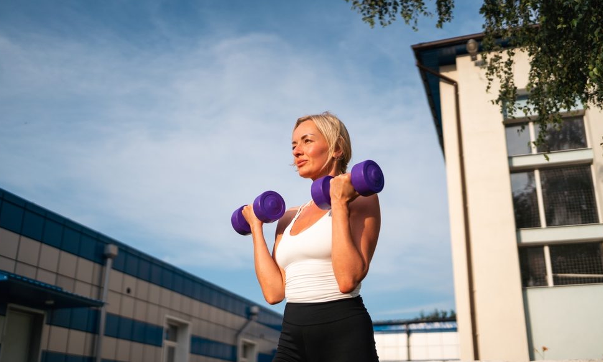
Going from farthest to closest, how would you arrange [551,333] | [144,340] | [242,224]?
[144,340] > [551,333] > [242,224]

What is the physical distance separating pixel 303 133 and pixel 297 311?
82 centimetres

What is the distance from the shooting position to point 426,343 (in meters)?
31.3

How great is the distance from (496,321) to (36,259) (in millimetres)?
13130

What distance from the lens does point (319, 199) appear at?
2242 mm

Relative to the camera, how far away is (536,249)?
49.3 feet

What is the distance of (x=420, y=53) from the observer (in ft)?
56.3

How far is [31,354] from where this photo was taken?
655 inches

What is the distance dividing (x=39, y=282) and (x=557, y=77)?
12581 millimetres

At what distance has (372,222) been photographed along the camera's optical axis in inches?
92.0

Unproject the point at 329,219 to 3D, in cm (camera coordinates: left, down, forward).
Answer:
(-12, 16, 238)

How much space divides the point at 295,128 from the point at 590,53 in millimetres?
6851

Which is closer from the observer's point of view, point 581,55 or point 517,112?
point 581,55

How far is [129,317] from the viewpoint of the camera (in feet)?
70.2

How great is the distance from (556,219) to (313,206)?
14.0 meters

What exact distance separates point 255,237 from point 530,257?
1405cm

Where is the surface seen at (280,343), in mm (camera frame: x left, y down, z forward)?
(86, 669, 2332)

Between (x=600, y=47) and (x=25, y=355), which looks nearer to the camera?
(x=600, y=47)

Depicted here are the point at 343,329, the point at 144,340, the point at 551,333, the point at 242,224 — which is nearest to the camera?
the point at 343,329

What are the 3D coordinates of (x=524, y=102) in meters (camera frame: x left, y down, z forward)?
(-6.22, -2.19, 15.74)

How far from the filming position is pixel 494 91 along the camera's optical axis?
16.4 m

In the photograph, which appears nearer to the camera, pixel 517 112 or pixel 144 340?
pixel 517 112

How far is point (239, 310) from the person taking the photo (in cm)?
3130
